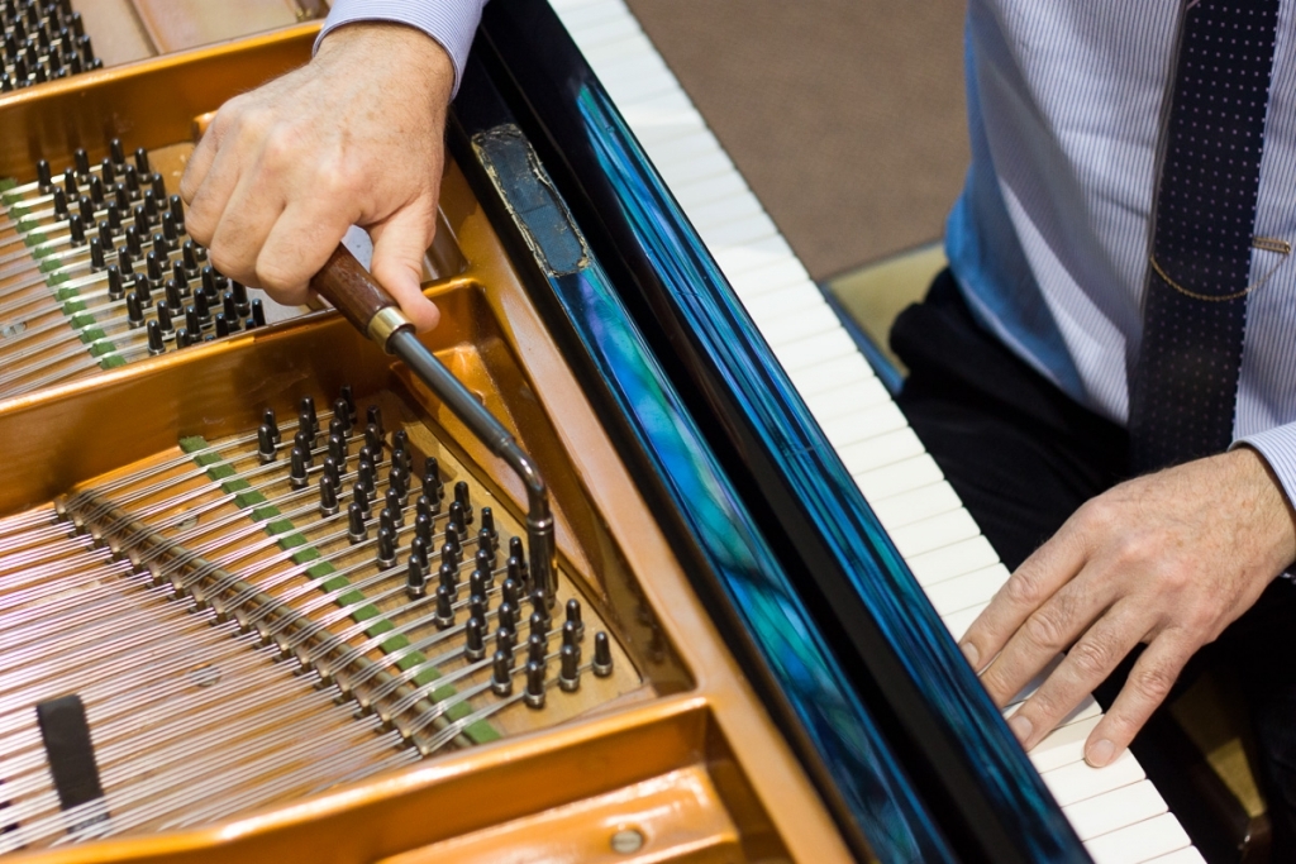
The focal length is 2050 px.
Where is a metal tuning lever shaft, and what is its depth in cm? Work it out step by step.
Location: (446, 388)
Edges: (334, 252), (554, 596)
Apparent size = sqrt((554 - 334)^2 + (596 - 252)^2) = 408 px
Real size: about 17.8 cm
Depth = focal length * real size / apparent size = 2050 * 17.8 / 408 = 89.4 cm
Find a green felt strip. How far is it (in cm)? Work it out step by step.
Location: (333, 583)
Edges: (182, 438), (496, 739)
Apparent size = sqrt((496 - 182)^2 + (739 - 438)^2) = 435 px
Real size: about 19.9 cm
Depth = focal length * real size / apparent size = 2050 * 19.9 / 435 = 93.8 cm
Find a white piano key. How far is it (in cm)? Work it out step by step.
Location: (1116, 810)
Edges: (1071, 824), (1163, 798)
Apparent size = sqrt((1163 - 1071)^2 + (824 - 798)^2) = 96 px
Real size: about 4.2 cm
Depth = focal length * real size / apparent size = 2050 * 4.2 / 96 = 89.7 cm
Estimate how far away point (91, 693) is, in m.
0.890
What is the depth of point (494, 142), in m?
1.035
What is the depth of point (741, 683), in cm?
83.7
